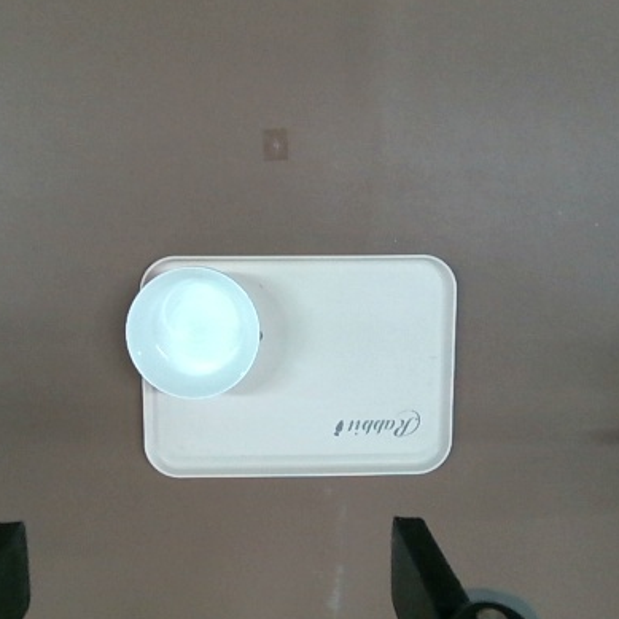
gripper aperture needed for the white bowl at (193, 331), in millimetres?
120 mm.
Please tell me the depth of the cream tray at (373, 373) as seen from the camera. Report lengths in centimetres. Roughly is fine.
61 cm.
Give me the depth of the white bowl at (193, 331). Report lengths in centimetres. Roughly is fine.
59 cm.
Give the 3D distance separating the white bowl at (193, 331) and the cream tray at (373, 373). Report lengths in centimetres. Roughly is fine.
18 cm.
